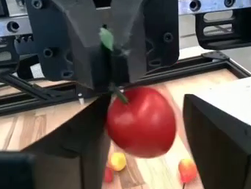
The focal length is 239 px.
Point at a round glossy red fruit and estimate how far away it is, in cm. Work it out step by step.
Position in the image: (142, 121)
Opposite edges: (141, 87), (141, 157)
Apparent size = 157 - 87 = 70 px
Physical size ~ 2.6 cm
Depth = focal length * physical size / apparent size = 239 * 2.6 / 70 = 8.9 cm
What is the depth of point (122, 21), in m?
0.074
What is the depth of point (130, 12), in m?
0.080
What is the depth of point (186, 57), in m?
0.729
